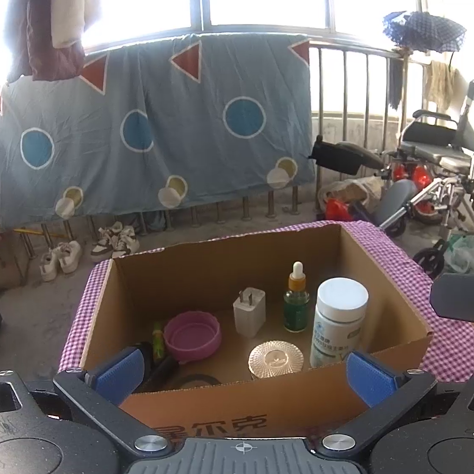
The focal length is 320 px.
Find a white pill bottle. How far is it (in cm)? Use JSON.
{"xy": [340, 322], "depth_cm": 28.5}
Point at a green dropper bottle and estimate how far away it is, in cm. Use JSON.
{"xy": [296, 305], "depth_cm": 37.0}
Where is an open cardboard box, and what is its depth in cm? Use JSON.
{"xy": [278, 404], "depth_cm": 24.2}
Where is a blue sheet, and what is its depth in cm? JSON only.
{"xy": [151, 138], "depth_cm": 134.8}
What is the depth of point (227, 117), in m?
1.374
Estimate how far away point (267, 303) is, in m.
0.440
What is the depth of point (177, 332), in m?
0.392
